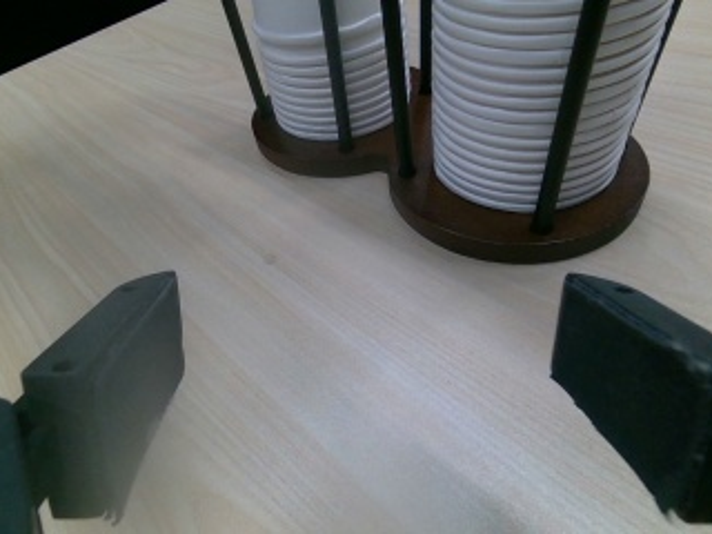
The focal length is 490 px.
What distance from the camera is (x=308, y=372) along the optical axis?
170mm

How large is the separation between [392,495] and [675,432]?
88 mm

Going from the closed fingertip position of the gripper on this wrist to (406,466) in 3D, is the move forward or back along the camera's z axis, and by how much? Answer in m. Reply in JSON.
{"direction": "forward", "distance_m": 0.031}

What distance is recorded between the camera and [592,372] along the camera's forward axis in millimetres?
86

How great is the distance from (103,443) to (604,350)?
0.08 m

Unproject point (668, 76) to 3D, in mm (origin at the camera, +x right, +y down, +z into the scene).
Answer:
(166, -101, 267)

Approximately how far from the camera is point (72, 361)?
6.4cm

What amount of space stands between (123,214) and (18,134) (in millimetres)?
160

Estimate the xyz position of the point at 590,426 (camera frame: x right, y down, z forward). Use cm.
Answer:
(6.9, 4.7, 14.6)

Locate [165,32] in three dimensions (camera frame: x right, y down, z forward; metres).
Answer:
(-0.173, -0.213, 0.426)

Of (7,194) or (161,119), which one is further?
(161,119)

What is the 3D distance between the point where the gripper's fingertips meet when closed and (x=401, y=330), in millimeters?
68

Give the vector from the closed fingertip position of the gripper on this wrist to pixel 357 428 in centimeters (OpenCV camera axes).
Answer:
(-0.1, 4.5, 4.1)

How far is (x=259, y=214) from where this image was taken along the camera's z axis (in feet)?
0.77

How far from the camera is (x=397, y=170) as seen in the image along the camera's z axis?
22.2 cm

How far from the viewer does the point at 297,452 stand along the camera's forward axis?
0.494ft

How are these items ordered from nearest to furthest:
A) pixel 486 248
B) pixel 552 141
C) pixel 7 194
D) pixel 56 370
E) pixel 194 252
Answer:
pixel 56 370, pixel 552 141, pixel 486 248, pixel 194 252, pixel 7 194

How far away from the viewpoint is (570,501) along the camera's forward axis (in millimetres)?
133

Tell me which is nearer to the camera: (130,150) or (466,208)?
(466,208)

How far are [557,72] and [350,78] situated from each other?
0.335 ft

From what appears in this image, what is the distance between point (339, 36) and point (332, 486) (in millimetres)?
181

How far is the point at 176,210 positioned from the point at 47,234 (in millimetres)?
72

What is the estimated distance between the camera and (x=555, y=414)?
15.0 centimetres

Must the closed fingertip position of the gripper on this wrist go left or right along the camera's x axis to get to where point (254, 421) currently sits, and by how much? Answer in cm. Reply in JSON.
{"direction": "left", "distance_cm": 3.5}

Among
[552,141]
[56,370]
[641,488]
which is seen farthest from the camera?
[552,141]

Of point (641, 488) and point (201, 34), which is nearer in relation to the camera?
point (641, 488)

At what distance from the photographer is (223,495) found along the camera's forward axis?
0.14 meters
